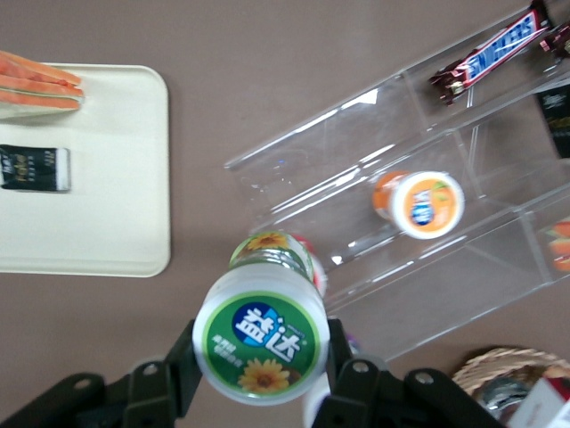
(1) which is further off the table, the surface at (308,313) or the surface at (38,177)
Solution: The surface at (308,313).
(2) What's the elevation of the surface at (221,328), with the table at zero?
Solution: 0.316 m.
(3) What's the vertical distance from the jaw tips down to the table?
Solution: 0.296 m.
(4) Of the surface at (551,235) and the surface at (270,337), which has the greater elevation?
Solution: The surface at (270,337).
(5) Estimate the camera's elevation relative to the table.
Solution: 0.443 m.
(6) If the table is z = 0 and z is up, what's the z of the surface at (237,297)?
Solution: 0.316 m.
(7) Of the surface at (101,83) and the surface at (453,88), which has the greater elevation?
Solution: The surface at (453,88).
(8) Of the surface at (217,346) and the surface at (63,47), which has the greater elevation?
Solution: The surface at (217,346).
